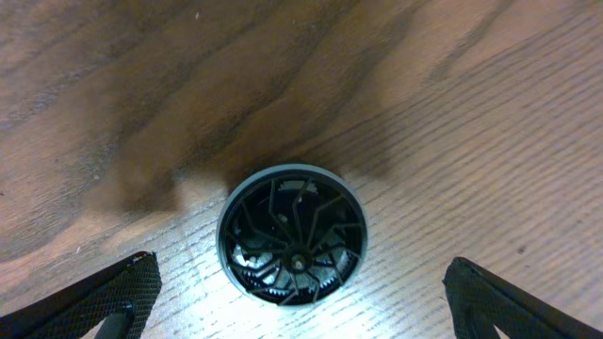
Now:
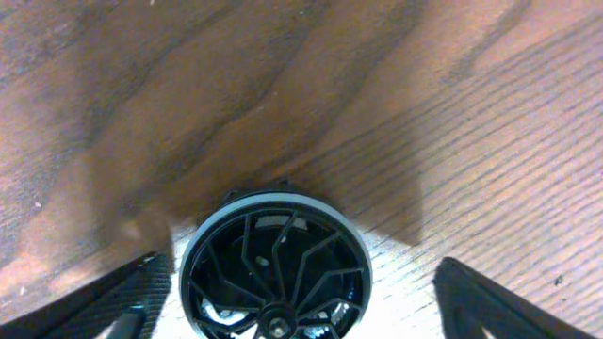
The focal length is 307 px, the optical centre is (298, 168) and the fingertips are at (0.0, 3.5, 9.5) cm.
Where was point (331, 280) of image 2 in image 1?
[336, 231]
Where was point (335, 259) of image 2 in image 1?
[340, 216]
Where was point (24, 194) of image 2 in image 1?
[86, 168]
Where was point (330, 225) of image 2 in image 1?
[336, 189]
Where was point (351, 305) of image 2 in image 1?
[353, 253]
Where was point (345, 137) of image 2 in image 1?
[346, 125]
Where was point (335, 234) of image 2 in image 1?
[340, 196]
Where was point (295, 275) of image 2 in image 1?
[310, 225]
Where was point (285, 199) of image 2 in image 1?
[302, 168]
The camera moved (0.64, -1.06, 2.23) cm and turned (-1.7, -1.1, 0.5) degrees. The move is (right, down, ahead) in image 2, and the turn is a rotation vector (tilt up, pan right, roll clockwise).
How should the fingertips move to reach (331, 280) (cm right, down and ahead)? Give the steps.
Same point in image 1: (336, 231)
Lens distortion: small
Corrected for the turn = (336, 231) rotated by (1.7, 1.1, -0.5) degrees = (342, 221)
Disparity in y = 221 − 280 = -59 px
Pixels from centre = 221 − 168 = 53 px
Depth = (focal length × move down − pixels from centre × move ahead) ÷ disparity = (307 × (-1.06) − 53 × 2.23) ÷ (-59) = (-325.42 − 118.19) ÷ (-59) = -443.61 ÷ (-59) = 7.5 cm
Right of the camera = (x − centre x) × depth ÷ focal length = (331 − 298) × 7.5 ÷ 307 = 0.8 cm
Down from the camera = (y − centre y) × depth ÷ focal length = (280 − 168) × 7.5 ÷ 307 = 2.7 cm
From the fingertips = (right, down, depth) − fingertips = (0.8, 2.7, 7.5) − (0.0, 3.5, 9.5) = (0.8, -0.8, -2.0) cm
Between the fingers? maybe
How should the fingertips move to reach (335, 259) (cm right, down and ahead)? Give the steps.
Same point in image 1: (340, 216)
Lens distortion: small
Corrected for the turn = (340, 216) rotated by (1.7, 1.1, -0.5) degrees = (346, 206)
Disparity in y = 206 − 259 = -53 px
Pixels from centre = 206 − 168 = 38 px
Depth = (focal length × move down − pixels from centre × move ahead) ÷ disparity = (307 × (-1.06) − 38 × 2.23) ÷ (-53) = (-325.42 − 84.74) ÷ (-53) = -410.16 ÷ (-53) = 7.7 cm
Right of the camera = (x − centre x) × depth ÷ focal length = (335 − 298) × 7.7 ÷ 307 = 0.9 cm
Down from the camera = (y − centre y) × depth ÷ focal length = (259 − 168) × 7.7 ÷ 307 = 2.3 cm
From the fingertips = (right, down, depth) − fingertips = (0.9, 2.3, 7.7) − (0.0, 3.5, 9.5) = (0.9, -1.2, -1.8) cm
Between the fingers? maybe
